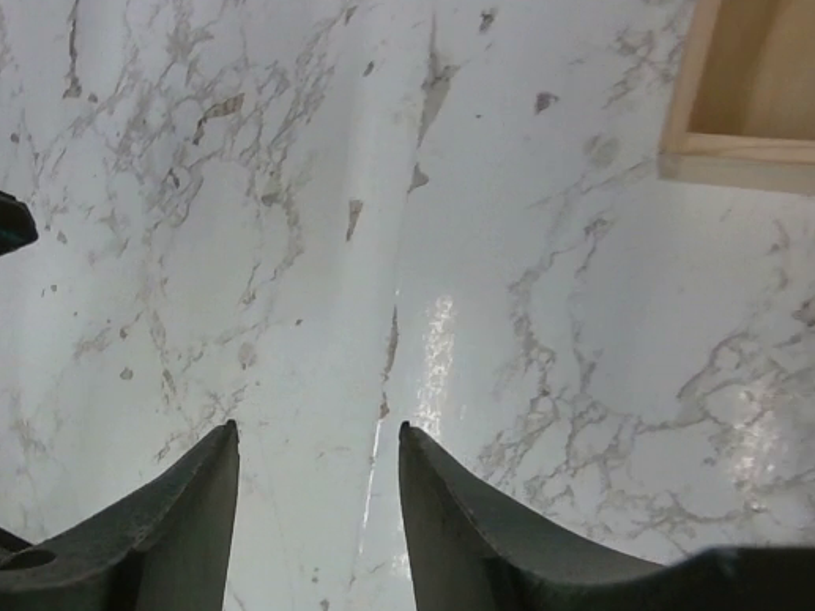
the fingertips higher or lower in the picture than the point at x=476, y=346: Lower
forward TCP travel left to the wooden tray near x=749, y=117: 0.12 m
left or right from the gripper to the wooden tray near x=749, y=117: Right
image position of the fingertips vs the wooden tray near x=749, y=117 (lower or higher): Lower
